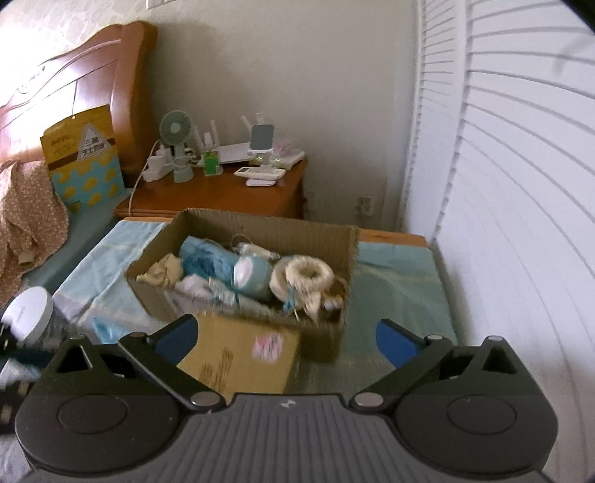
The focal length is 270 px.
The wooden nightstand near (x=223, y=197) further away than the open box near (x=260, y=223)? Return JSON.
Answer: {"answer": true}
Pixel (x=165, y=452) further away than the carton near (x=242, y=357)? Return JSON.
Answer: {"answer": false}
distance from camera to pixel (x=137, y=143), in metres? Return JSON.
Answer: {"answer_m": 0.742}
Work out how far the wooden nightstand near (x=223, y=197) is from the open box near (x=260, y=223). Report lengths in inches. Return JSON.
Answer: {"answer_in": 14.0}
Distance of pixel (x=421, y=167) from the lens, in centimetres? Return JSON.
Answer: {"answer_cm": 63.6}
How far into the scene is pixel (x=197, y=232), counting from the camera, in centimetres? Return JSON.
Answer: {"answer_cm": 35.3}
